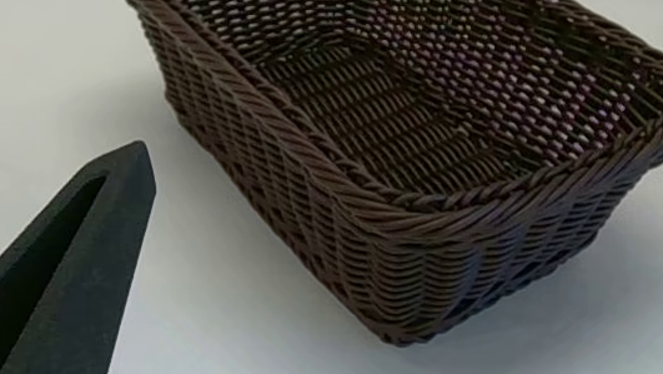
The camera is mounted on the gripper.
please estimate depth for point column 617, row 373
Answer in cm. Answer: 37.6
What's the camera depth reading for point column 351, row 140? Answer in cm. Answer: 47.7
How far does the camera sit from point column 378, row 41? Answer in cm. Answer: 55.5
